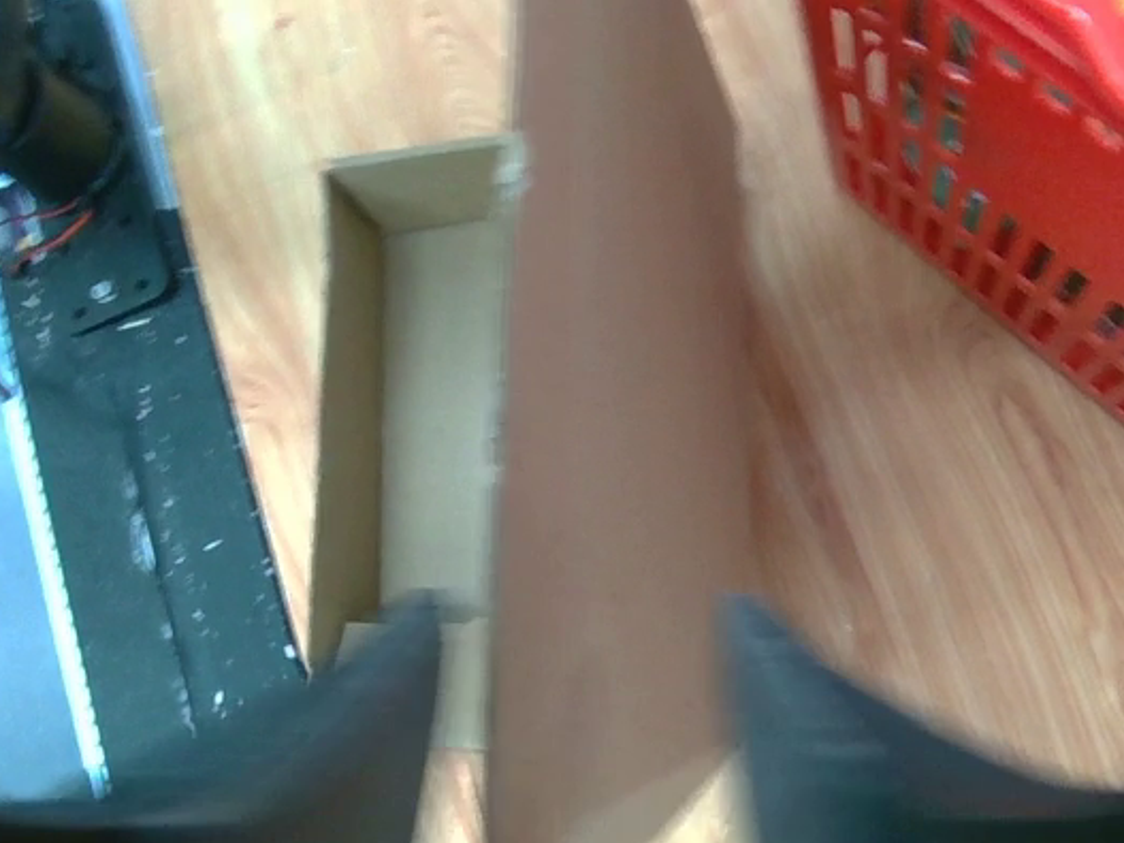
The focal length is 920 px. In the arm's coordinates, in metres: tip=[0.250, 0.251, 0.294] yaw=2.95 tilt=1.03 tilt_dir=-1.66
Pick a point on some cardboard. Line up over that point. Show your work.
Cardboard: at (451, 402)
Where the gripper would land: (684, 627)
Error right in the image ≈ -0.114 m
Error up in the image ≈ 0.112 m
Image right, in the arm's axes = (cos(yaw), sin(yaw)) = (cos(2.95), sin(2.95)) = (-0.982, 0.190)
Image up, in the arm's axes = (-sin(yaw), cos(yaw)) = (-0.190, -0.982)
Move = error right × image right + error up × image up = -0.114 × (-0.982, 0.190) + 0.112 × (-0.190, -0.982) = (0.091, -0.132) m
New position = tip + move = (0.250, 0.251) + (0.091, -0.132) = (0.341, 0.119) m
Length of the move = √(0.091² + (-0.132)²) = 0.160 m
Lined up already (within 0.02 m)? 0.160 ≥ 0.02, so no
